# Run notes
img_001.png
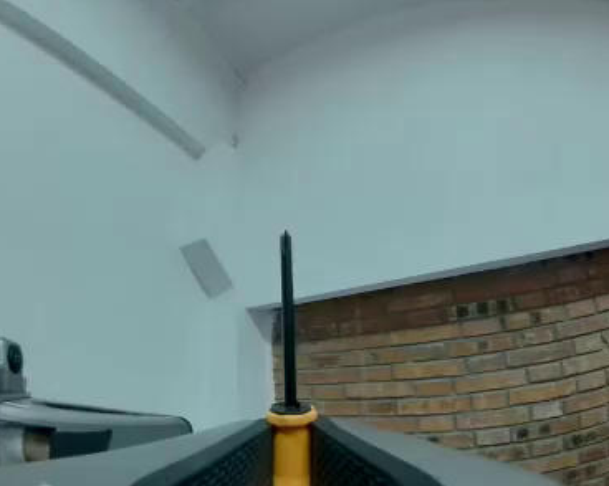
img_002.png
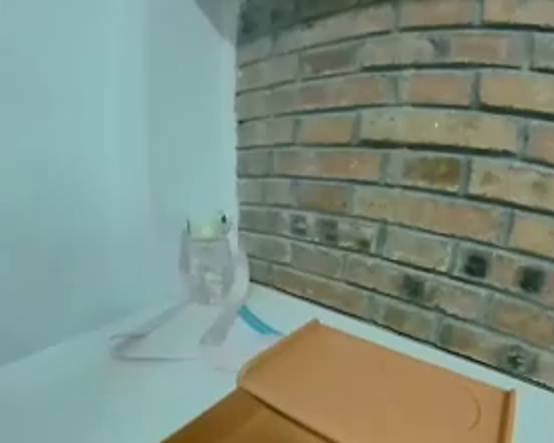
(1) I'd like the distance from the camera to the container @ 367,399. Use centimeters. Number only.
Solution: 23.0
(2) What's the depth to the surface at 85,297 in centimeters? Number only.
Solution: 48.3
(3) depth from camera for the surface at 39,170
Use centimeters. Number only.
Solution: 43.7
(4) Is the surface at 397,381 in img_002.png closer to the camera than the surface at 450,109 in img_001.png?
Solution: yes
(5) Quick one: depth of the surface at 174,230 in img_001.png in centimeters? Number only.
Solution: 91.5
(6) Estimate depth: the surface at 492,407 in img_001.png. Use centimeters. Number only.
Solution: 54.9
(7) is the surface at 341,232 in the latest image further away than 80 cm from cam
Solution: no
